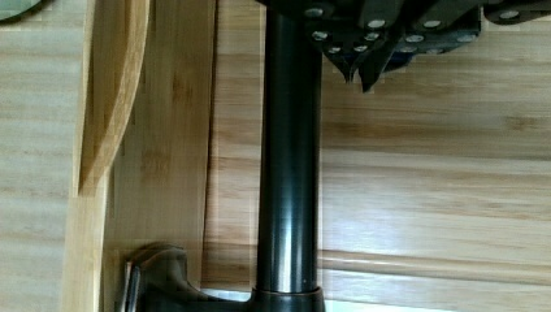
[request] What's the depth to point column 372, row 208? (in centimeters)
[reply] 20.7 cm
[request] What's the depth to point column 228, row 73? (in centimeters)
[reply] 21.6 cm
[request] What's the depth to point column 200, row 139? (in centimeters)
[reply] 19.8 cm
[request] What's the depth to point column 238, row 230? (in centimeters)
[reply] 20.7 cm
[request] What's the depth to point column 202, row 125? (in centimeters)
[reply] 20.0 cm
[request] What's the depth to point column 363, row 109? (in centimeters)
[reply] 21.2 cm
